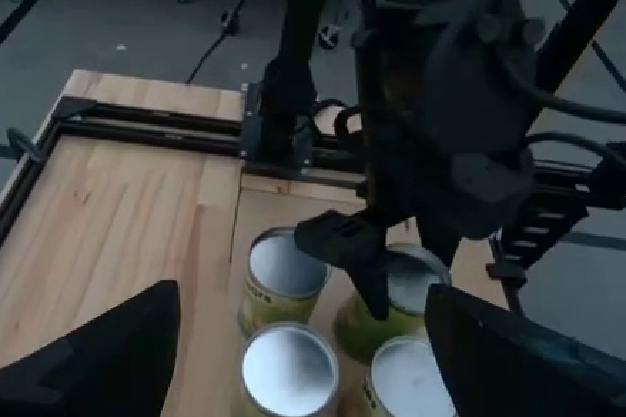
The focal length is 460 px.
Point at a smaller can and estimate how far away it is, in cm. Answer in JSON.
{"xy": [285, 274], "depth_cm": 37.0}
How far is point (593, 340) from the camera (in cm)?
161.0
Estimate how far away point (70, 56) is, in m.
2.318
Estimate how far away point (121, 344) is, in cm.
7.2
